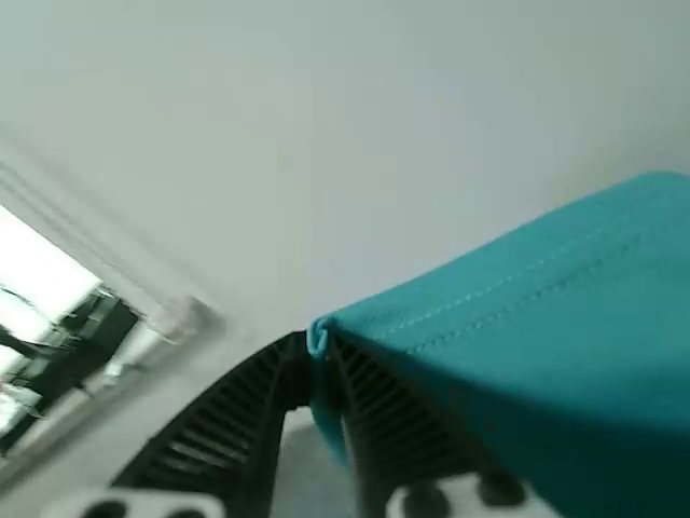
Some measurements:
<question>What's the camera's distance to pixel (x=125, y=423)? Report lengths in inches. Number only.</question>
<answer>26.6</answer>
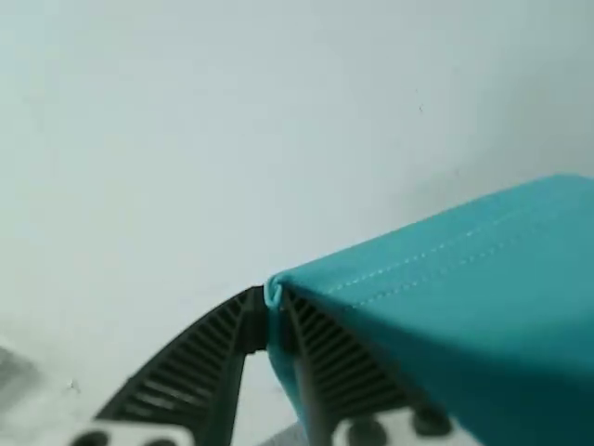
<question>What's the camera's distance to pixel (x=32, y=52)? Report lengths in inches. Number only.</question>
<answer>9.5</answer>
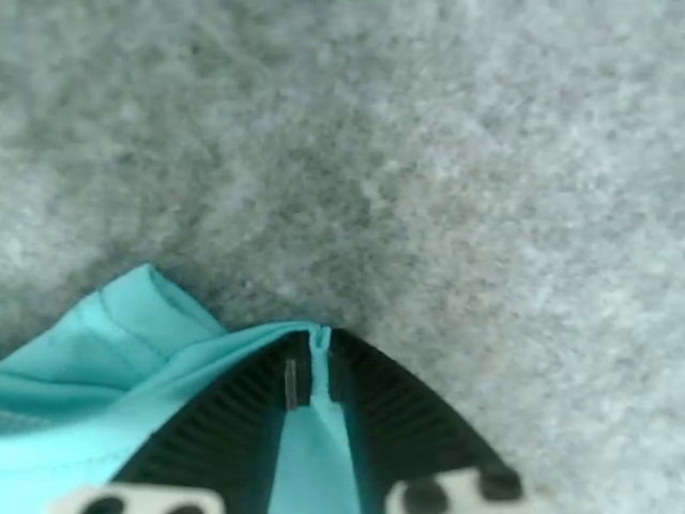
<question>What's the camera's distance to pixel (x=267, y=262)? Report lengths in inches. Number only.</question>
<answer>4.3</answer>
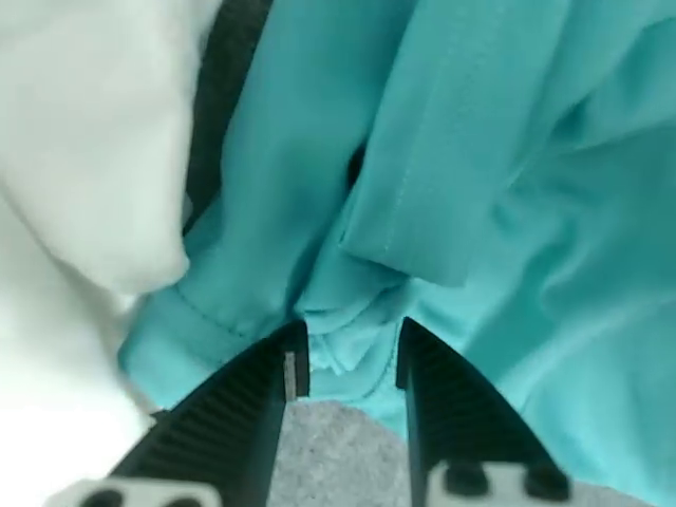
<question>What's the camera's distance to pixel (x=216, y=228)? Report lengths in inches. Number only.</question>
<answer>4.5</answer>
